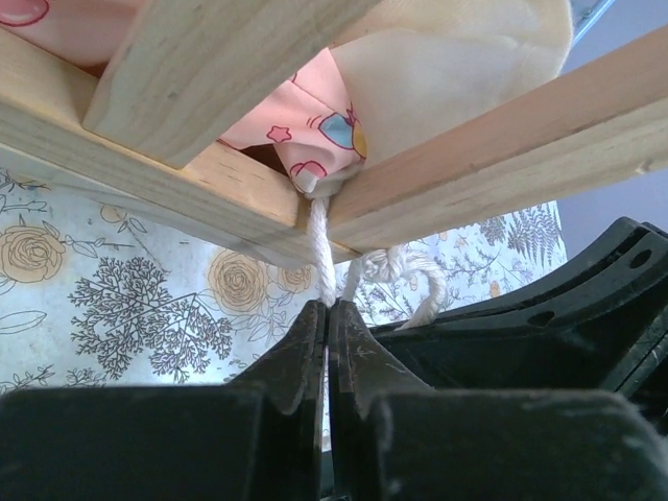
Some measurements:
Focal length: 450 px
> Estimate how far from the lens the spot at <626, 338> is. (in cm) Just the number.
13.0
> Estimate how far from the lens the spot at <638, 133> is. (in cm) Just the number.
8.4
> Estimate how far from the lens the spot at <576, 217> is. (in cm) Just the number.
63.6
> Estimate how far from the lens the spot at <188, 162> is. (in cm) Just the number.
11.8
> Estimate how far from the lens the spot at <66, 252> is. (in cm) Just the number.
21.1
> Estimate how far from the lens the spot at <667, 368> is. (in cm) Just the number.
12.9
